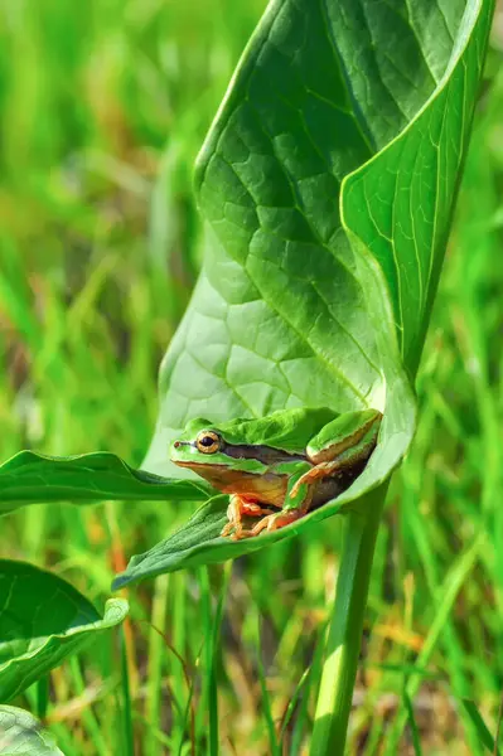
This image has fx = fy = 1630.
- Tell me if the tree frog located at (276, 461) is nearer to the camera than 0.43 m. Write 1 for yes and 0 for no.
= 1
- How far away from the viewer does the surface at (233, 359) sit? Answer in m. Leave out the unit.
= 0.352
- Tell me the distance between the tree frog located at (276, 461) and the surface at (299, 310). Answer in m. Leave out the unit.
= 0.032
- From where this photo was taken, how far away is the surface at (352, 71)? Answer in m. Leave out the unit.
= 0.332
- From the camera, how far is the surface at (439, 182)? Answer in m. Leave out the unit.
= 0.299
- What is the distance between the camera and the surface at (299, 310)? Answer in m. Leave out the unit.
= 0.335
